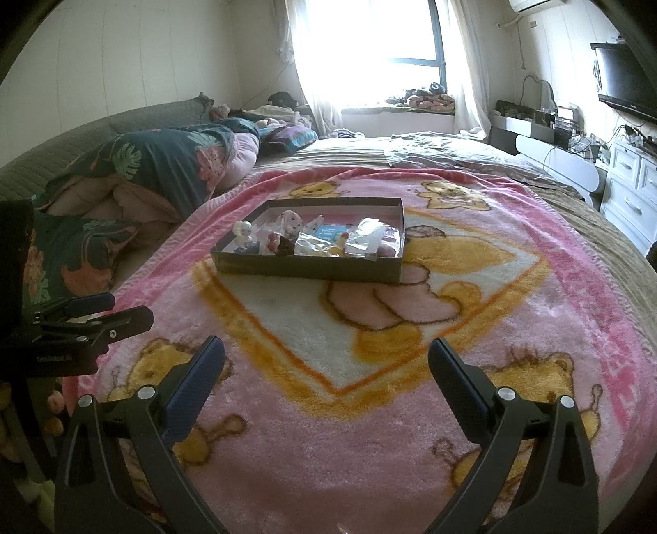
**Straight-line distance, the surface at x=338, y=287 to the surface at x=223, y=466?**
25.2cm

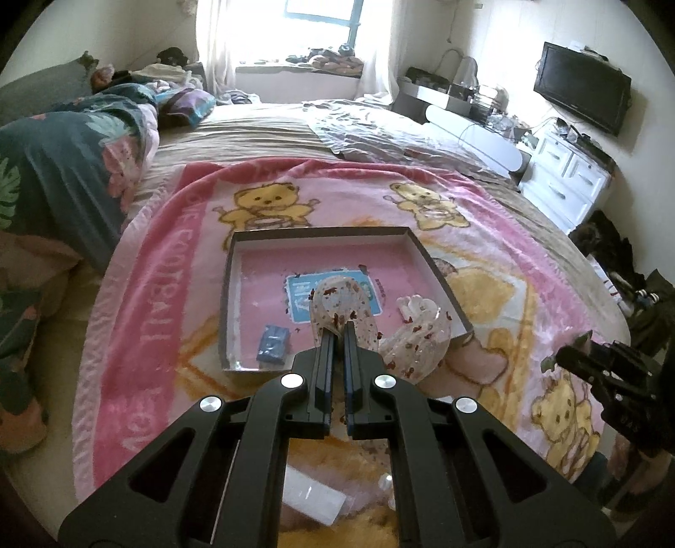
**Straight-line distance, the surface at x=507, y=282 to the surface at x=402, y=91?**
266.4cm

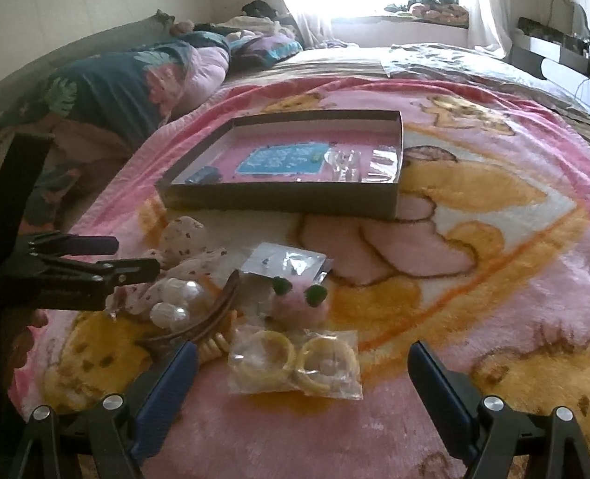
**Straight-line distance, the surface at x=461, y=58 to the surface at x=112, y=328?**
156.1cm

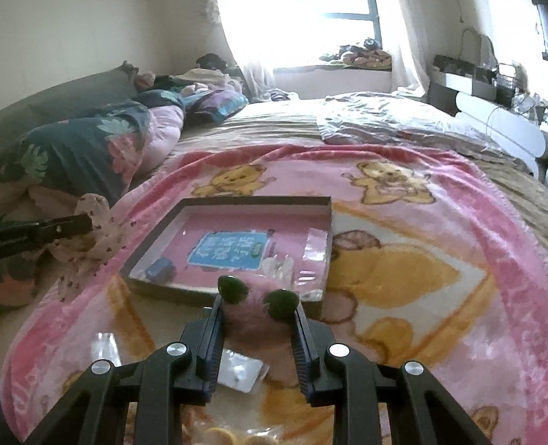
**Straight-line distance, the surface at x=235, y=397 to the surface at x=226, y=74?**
248.6cm

